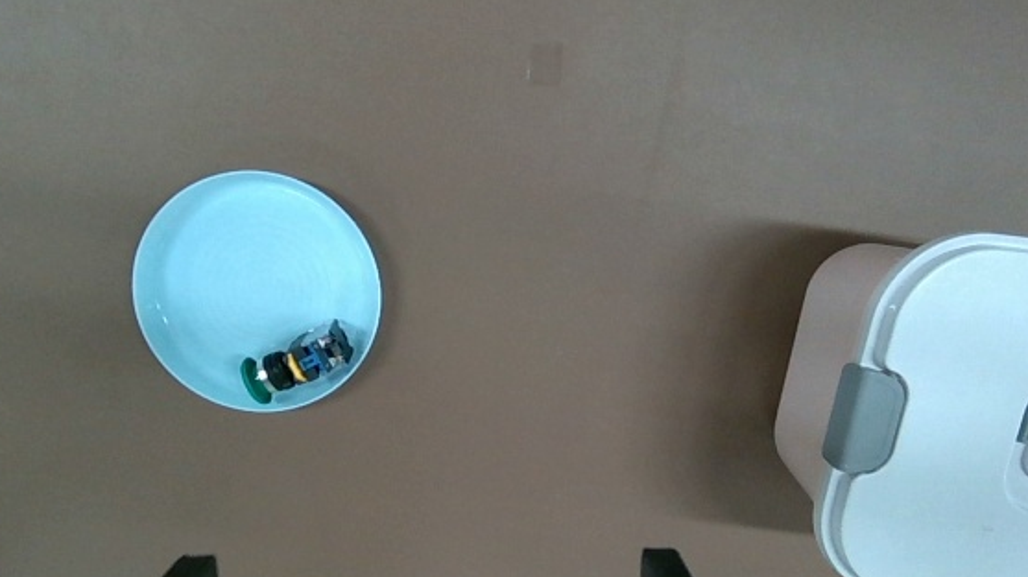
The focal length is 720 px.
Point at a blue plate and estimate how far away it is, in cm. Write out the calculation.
Pixel: (250, 259)
Opposite edges: (133, 292), (381, 292)
Apparent size = 381 − 133 = 248 px
Actual size ≈ 18.6 cm
Depth = focal length × actual size ÷ apparent size = 720 × 18.6 ÷ 248 = 54.0 cm
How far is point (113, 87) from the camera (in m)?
0.520
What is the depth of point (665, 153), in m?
0.537
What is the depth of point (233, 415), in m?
0.571
